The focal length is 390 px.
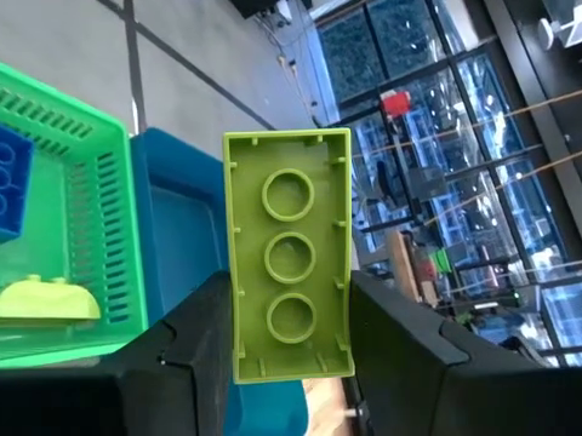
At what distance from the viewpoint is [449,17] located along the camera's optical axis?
4643 mm

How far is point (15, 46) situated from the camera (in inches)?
49.30

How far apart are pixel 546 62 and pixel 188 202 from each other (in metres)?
4.91

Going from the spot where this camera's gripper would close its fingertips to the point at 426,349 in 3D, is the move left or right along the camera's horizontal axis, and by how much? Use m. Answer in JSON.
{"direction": "right", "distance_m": 0.021}

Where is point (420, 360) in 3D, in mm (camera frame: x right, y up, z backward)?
(21, -24, -67)

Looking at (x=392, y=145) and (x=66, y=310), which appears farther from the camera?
(x=392, y=145)

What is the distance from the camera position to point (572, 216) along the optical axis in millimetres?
4125

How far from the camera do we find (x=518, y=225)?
4.27 metres

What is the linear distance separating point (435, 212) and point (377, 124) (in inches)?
48.00

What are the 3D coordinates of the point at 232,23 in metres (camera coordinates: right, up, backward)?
(-0.495, 1.621, -3.239)

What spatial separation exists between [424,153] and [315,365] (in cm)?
481.4

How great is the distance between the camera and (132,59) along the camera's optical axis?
6.020 ft

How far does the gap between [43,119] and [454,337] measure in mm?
259

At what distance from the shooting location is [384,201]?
15.070 feet

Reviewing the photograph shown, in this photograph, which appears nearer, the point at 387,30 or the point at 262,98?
the point at 262,98

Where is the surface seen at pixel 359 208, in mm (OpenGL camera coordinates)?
(793, 107, -4720)

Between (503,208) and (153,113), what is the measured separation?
12.560 feet

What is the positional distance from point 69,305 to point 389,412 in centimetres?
19.8

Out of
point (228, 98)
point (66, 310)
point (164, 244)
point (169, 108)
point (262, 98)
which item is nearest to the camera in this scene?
point (66, 310)

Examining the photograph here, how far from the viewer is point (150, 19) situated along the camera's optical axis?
209.8 centimetres

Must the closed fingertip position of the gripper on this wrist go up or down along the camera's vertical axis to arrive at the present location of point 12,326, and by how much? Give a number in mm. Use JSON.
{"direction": "down", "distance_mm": 39}

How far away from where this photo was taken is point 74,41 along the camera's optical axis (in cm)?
151.4

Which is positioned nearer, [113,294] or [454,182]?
[113,294]

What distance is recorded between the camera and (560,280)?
412.5 centimetres

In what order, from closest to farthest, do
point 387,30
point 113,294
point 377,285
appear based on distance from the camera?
point 377,285 < point 113,294 < point 387,30

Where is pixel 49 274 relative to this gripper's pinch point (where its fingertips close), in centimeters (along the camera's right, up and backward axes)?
(-15.6, -1.6, -12.8)

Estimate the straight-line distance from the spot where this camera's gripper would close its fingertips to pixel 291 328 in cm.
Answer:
1.2
